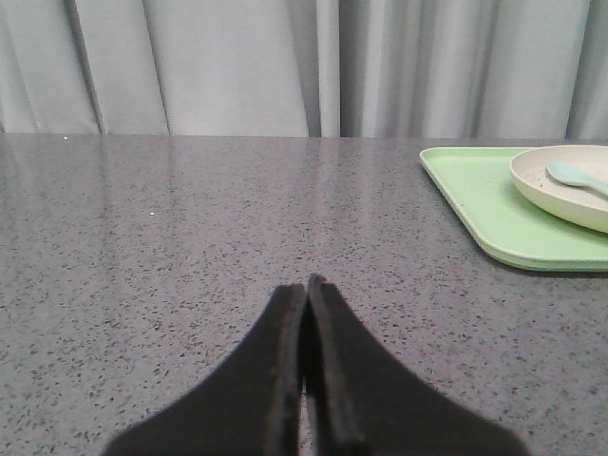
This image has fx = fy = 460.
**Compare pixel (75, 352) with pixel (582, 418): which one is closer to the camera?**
Pixel (582, 418)

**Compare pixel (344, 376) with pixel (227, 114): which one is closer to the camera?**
Pixel (344, 376)

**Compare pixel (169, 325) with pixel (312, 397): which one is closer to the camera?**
Pixel (312, 397)

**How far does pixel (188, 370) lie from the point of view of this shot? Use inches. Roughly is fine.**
9 inches

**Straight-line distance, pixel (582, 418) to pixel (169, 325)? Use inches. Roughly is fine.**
8 inches

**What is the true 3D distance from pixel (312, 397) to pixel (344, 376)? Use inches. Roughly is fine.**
1 inch

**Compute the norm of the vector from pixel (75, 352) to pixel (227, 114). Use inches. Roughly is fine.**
18 inches

